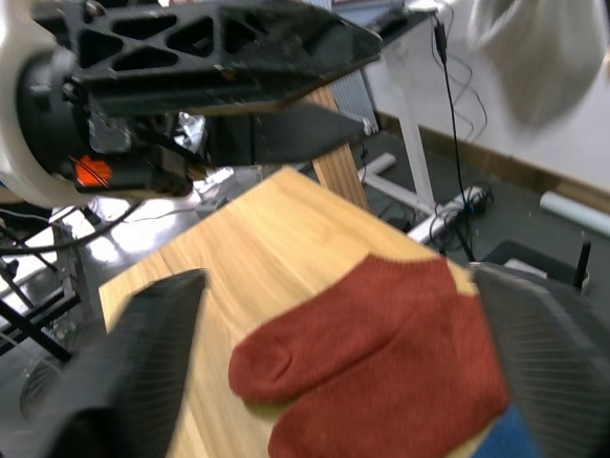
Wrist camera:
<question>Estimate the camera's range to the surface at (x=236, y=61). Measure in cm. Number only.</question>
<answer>9.5</answer>
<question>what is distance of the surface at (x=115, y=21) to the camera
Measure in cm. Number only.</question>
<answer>10.7</answer>
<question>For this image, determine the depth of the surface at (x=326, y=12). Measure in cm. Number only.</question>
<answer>9.7</answer>
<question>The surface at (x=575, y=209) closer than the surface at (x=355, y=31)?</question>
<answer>no</answer>
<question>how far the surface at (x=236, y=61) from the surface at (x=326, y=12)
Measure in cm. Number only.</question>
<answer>2.5</answer>
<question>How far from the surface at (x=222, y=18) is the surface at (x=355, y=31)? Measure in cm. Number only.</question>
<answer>3.2</answer>
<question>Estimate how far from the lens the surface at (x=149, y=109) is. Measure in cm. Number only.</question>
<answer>11.0</answer>
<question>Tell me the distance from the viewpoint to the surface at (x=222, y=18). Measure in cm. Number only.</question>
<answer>9.5</answer>
